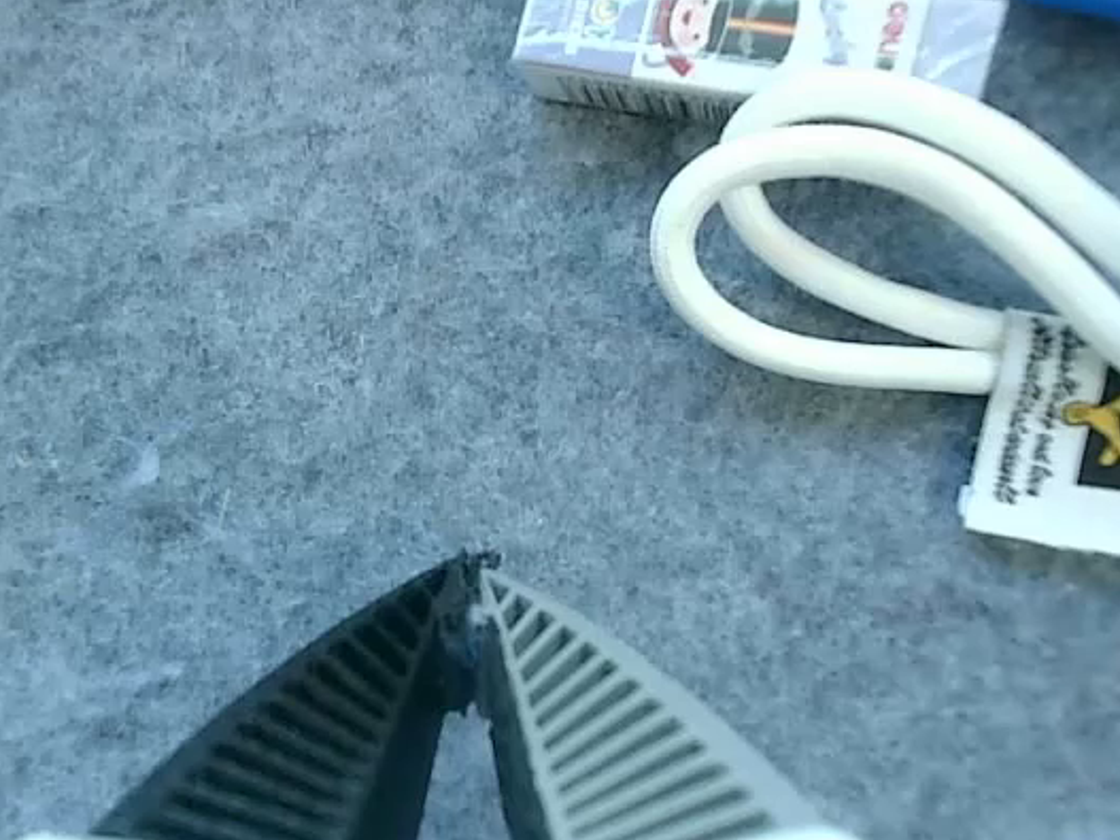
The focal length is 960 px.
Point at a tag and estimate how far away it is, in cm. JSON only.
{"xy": [1078, 454], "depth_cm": 11.9}
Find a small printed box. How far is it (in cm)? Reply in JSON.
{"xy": [623, 35], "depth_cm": 12.7}
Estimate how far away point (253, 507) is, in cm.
15.1
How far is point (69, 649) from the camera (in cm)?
15.7
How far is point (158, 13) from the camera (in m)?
0.16
